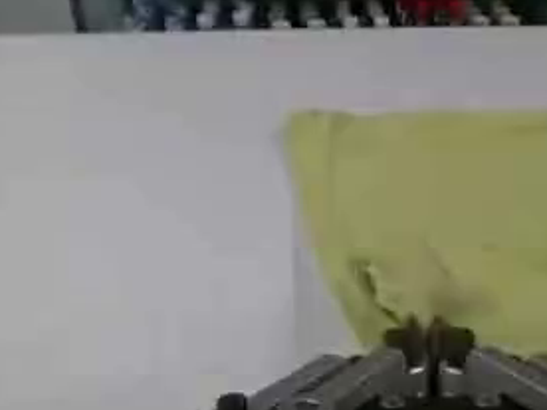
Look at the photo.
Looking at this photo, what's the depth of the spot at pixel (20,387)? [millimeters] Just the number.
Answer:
281
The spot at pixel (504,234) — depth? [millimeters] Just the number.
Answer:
332
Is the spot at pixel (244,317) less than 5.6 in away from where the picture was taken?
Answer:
No.
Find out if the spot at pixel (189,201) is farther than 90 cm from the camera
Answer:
No.
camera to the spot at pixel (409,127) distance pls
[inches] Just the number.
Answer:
17.1
